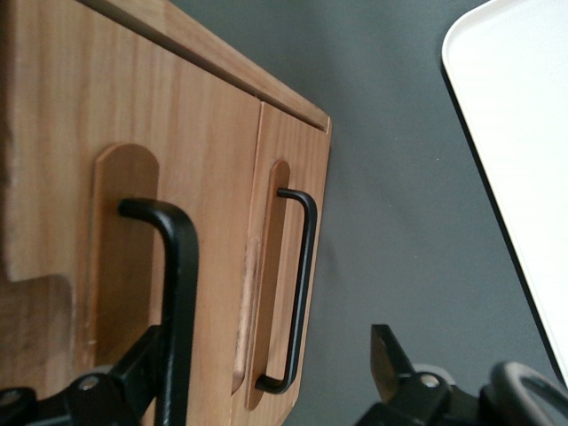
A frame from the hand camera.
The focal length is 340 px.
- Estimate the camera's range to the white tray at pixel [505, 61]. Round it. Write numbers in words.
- thirty-one centimetres
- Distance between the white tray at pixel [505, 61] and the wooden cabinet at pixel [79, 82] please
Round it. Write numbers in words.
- thirty-five centimetres
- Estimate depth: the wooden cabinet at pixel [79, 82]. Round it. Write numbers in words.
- eleven centimetres
